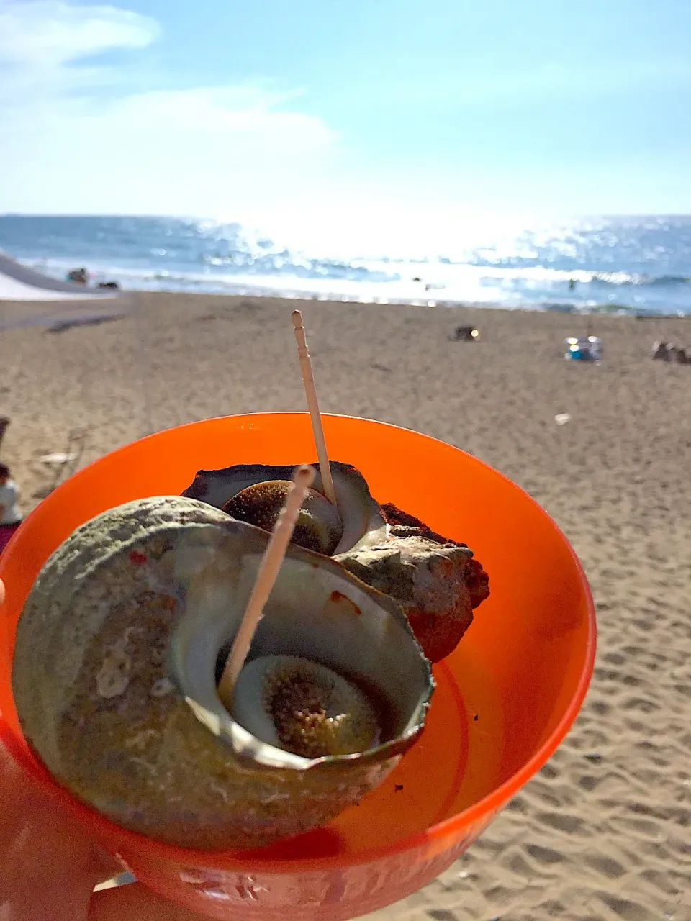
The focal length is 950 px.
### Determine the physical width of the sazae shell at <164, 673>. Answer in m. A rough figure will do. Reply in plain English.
That'd be about 0.08 m.

